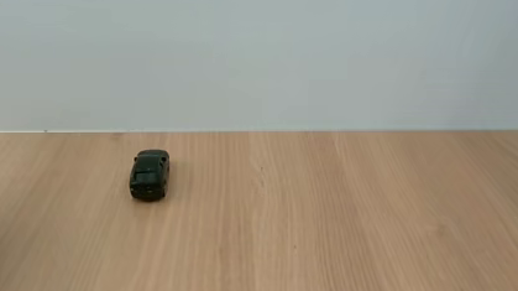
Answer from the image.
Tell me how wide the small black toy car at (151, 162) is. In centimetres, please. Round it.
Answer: ~3 cm
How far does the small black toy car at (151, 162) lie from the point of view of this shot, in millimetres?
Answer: ~394 mm
